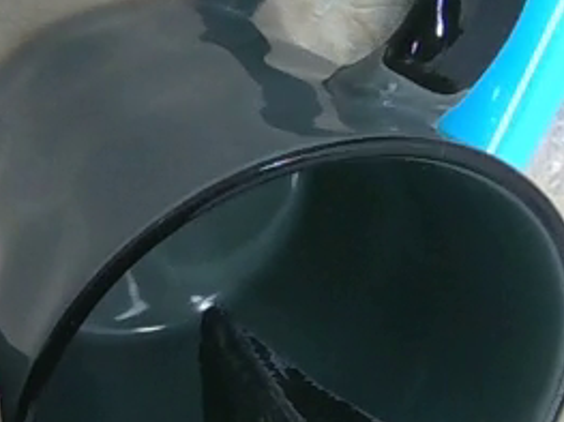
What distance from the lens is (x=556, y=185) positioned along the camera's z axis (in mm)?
262

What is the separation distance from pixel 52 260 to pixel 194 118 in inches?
1.03

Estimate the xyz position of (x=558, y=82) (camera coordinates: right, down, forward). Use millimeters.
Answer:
(54, -26, 203)

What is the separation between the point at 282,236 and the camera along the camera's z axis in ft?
0.683

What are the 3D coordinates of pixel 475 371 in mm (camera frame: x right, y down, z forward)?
(30, 26, 162)

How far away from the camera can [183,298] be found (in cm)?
20.9

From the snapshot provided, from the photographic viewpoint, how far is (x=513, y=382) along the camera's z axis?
156mm

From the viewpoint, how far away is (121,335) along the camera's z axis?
20.2cm

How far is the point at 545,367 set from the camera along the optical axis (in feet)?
0.497

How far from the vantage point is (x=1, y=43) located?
177mm

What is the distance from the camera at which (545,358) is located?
0.151 metres

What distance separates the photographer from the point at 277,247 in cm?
20.9

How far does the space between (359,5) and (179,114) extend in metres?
0.097

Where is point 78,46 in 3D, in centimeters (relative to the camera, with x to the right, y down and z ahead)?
(-3.7, -3.0, 16.4)
